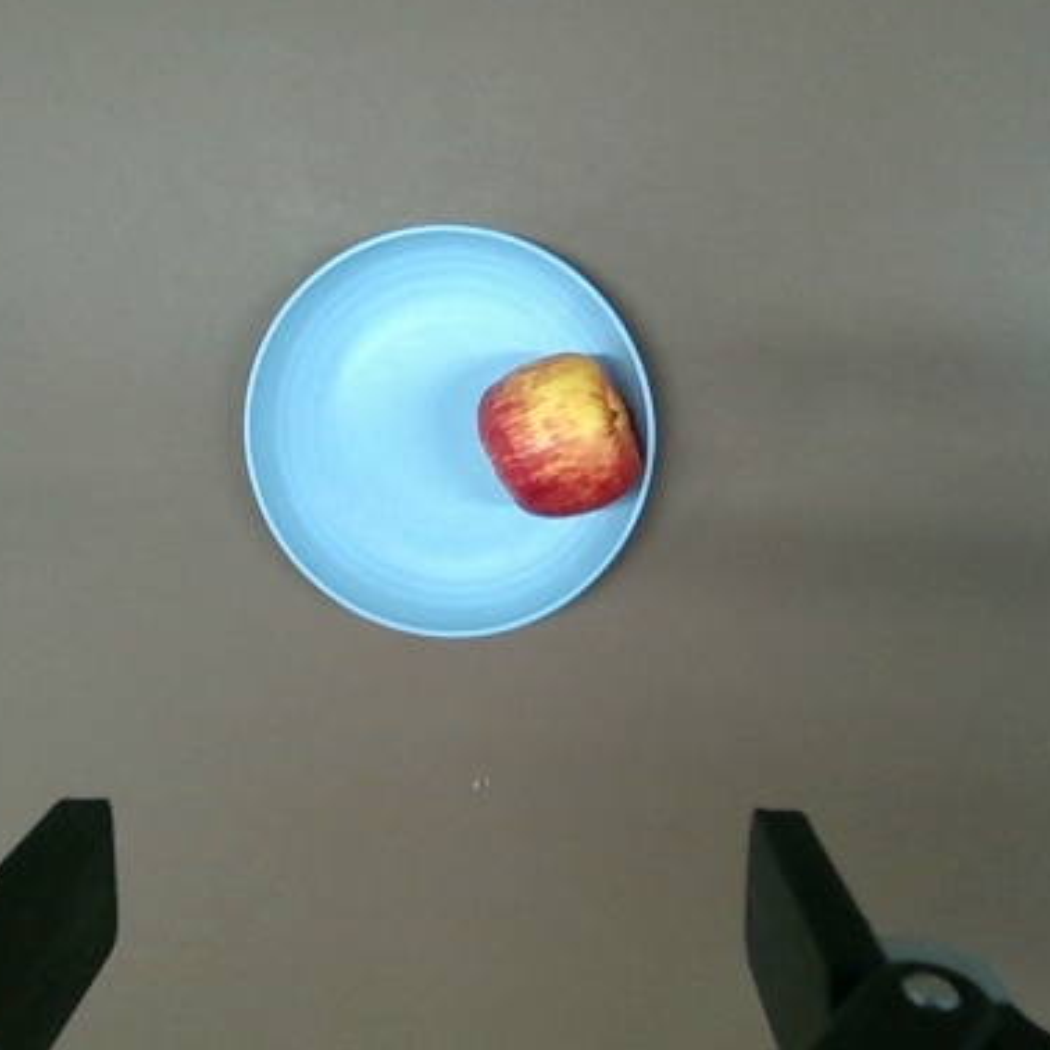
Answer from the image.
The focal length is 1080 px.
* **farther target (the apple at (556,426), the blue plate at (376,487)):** The blue plate
